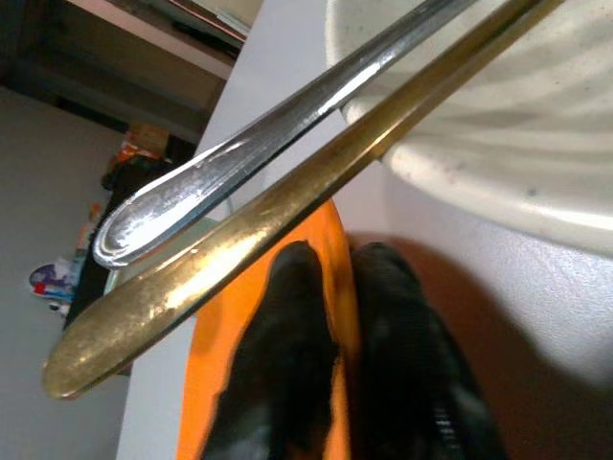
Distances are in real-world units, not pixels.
how far away is the point at (548, 319) from the point at (563, 31)
0.070m

I'd like the distance from the camera to the point at (196, 185).
0.082m

How far is the point at (279, 218) from the point at (196, 185)?
0.021m

Between the point at (396, 261) and the point at (269, 116), how far is it?
0.041m

